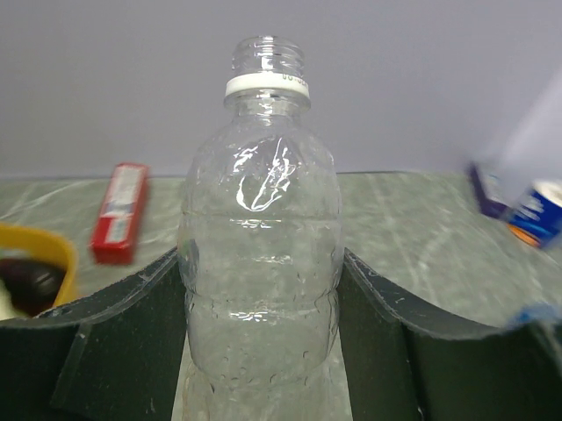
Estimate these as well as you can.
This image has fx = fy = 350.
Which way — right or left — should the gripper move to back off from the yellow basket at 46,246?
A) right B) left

A

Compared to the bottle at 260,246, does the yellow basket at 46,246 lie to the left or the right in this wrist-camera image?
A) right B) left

B

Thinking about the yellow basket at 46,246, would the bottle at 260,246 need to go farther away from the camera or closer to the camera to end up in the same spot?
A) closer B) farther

B

